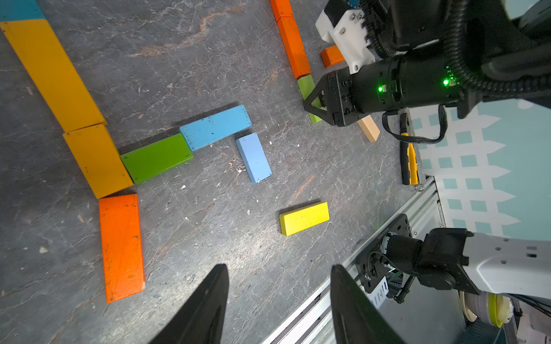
between the point at 270,197 and the point at 364,96 which is further from camera
(A) the point at 364,96
(B) the point at 270,197
B
Could you figure out which of the point at 183,186 and the point at 273,224 is farther away?
(A) the point at 273,224
(B) the point at 183,186
A
is the camera less than 50 cm away from the point at 412,85
(A) Yes
(B) No
A
How far from the camera would you say the point at 234,110 is?
(A) 17 cm
(B) 25 cm
B
How far away does the point at 304,183 sit from the point where this was shot?
(A) 10 cm
(B) 22 cm
(C) 32 cm
(D) 15 cm
C
How far does the point at 412,85 sit from the point at 183,186?
(A) 27 cm
(B) 38 cm
(C) 19 cm
(D) 13 cm
A
Using depth, how far is the point at 270,197 from the point at 304,183?
(A) 7 cm
(B) 3 cm
A
